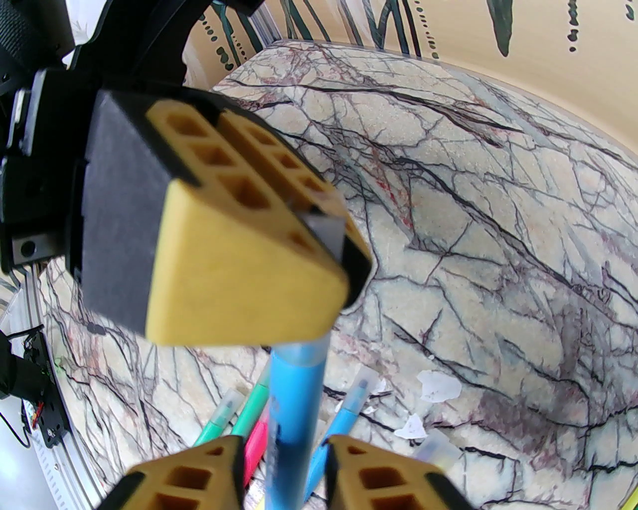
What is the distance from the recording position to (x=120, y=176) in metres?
0.062

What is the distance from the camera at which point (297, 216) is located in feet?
0.237

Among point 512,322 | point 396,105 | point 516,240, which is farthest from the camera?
point 396,105

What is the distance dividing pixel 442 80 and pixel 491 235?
25.0cm

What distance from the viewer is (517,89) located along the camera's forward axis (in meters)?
0.314

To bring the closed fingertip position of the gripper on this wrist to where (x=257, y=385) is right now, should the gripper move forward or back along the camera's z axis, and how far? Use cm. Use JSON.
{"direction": "forward", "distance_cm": 16.4}

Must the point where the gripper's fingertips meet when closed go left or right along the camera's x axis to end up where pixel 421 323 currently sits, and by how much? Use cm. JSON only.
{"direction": "right", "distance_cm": 10.3}

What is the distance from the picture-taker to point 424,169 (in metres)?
0.309

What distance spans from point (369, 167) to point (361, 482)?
0.319 meters

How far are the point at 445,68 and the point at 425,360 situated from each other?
1.311ft

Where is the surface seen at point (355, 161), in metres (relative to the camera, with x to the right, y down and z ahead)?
(0.074, -0.105, 0.347)

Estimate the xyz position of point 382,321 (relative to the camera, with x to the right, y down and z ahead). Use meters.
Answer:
(0.076, 0.050, 0.256)

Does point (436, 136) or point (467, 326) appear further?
point (436, 136)

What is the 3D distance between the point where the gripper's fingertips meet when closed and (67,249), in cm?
9.0

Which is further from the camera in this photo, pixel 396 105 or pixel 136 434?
pixel 396 105

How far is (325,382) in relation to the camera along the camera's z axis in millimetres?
248

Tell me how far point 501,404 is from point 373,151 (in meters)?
0.281

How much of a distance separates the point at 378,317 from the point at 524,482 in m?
0.191

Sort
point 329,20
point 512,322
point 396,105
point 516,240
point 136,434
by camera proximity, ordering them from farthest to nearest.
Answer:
point 329,20 > point 396,105 > point 136,434 > point 516,240 > point 512,322

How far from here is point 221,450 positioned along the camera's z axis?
74 millimetres

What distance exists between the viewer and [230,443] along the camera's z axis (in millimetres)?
78

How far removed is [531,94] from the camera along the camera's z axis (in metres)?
0.303

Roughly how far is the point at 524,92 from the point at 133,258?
47.7 centimetres

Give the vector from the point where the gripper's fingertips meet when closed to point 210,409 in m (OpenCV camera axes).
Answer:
(-0.070, 0.086, 0.181)

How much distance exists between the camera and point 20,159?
0.204ft

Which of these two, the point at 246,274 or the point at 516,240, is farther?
the point at 516,240

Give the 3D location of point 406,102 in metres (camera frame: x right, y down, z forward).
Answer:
(0.150, -0.196, 0.367)
